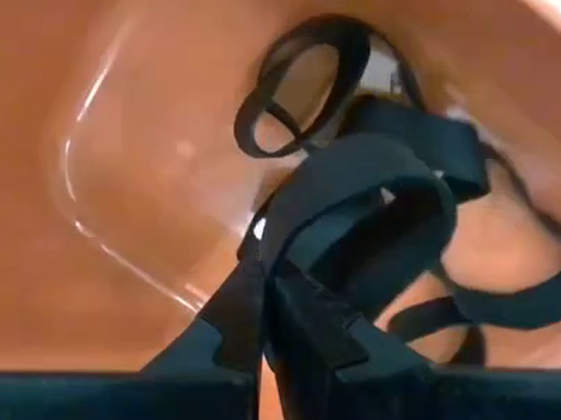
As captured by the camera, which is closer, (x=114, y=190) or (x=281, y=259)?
(x=281, y=259)

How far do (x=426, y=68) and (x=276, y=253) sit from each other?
106mm

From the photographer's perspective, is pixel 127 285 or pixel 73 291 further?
pixel 127 285

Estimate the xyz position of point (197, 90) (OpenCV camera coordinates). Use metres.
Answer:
(-0.033, -0.048, 0.179)

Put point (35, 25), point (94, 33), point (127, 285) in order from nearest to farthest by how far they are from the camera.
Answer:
1. point (35, 25)
2. point (94, 33)
3. point (127, 285)

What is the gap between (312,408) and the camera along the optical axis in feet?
0.229

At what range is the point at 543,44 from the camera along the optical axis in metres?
0.169

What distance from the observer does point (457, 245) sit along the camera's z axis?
0.201 m

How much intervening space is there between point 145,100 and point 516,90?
14.1 centimetres

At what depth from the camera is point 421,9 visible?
16.5 cm

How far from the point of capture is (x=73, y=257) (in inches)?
7.52

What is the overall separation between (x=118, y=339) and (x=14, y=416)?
6.36 inches

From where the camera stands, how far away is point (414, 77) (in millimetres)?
173

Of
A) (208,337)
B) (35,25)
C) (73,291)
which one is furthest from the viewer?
(73,291)

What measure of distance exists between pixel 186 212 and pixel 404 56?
0.355 ft

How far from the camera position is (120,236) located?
0.203 m

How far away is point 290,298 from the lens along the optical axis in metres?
0.084

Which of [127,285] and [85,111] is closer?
[85,111]

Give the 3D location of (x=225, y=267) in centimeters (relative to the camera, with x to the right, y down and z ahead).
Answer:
(-2.6, 2.7, 21.2)

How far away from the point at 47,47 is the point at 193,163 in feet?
0.237

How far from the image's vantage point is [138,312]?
7.85 inches

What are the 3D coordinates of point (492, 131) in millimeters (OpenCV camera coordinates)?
(79, -30, 181)

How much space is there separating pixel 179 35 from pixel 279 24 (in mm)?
38
